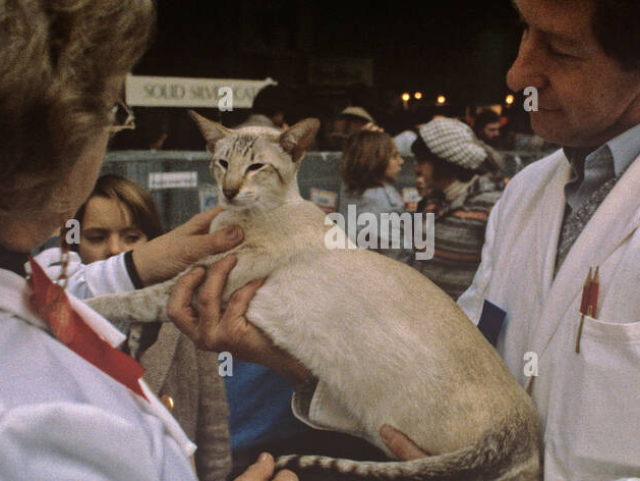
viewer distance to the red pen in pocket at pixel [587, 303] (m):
0.936
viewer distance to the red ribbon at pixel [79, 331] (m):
0.792
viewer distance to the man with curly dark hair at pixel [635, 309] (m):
0.914
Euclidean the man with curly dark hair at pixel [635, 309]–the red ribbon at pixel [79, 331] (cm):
46.5
